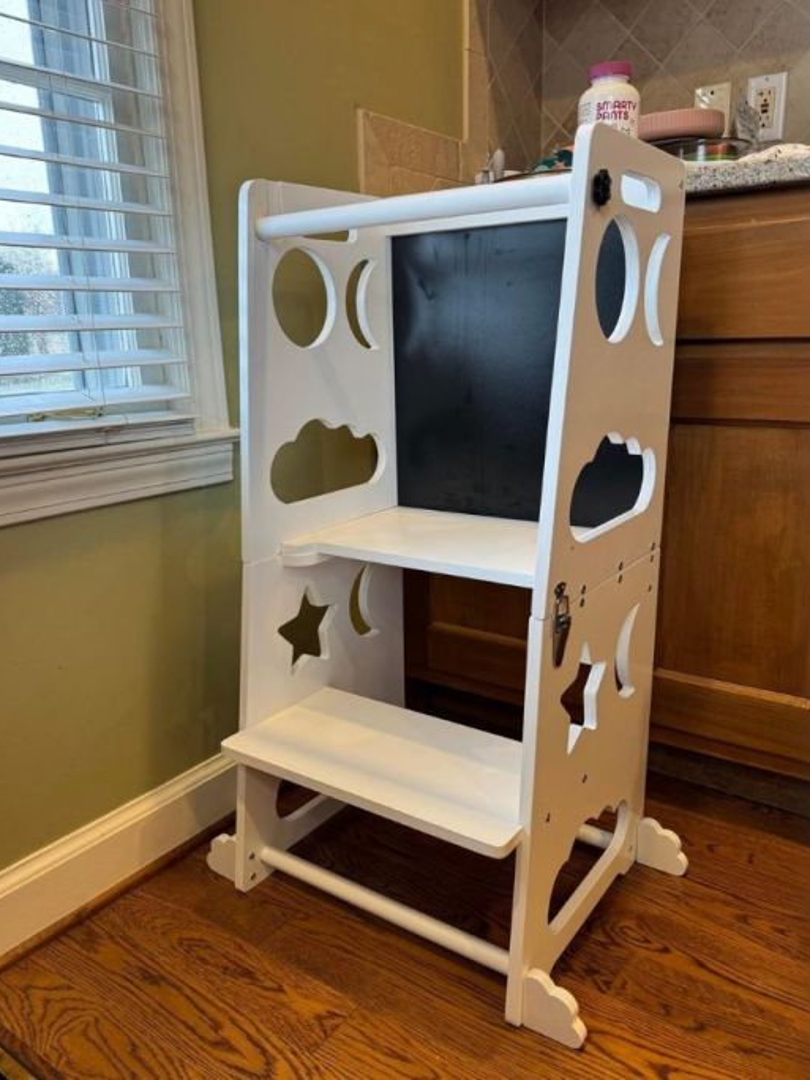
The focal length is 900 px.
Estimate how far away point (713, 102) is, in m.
1.72
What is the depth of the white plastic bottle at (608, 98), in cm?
153.9
